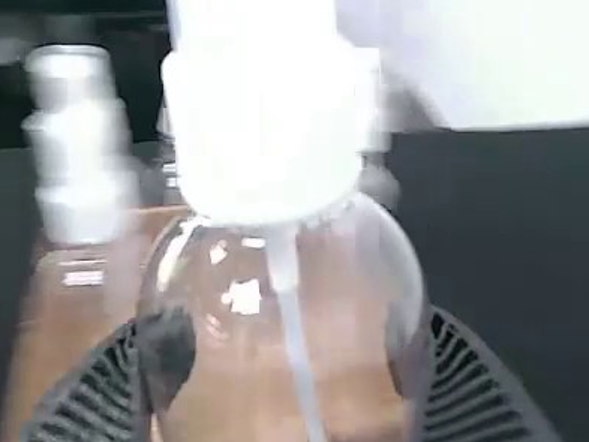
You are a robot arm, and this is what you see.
the point at (x=558, y=17) depth estimate	728 millimetres.
Euclidean the point at (x=552, y=174)–the point at (x=131, y=438)	371 millimetres.
the point at (x=448, y=18) depth from viewpoint	968 millimetres.
the point at (x=333, y=391) / the point at (x=430, y=183) distance	323 millimetres.
closer to camera (the point at (x=131, y=438) vs the point at (x=430, y=183))	The point at (x=131, y=438).
real distance the point at (x=261, y=219) to the point at (x=448, y=18)	953 millimetres.
depth margin the point at (x=552, y=174) over the point at (x=333, y=391)	314 millimetres.
